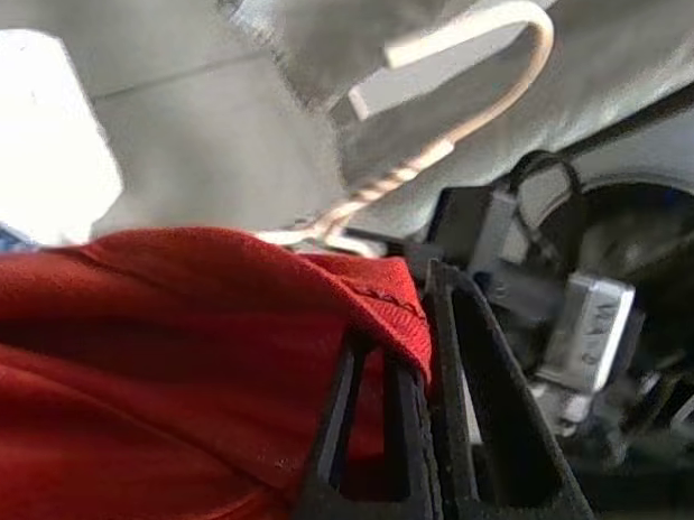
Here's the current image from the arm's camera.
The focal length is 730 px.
(1) Depth reading at the spot at (294, 167)?
Solution: About 1.526 m
(2) Which sits in front relative to the camera, the spot at (71, 29) or the spot at (325, 90)?
Solution: The spot at (325, 90)
(3) Camera distance of the spot at (675, 74)?
Solution: About 0.680 m
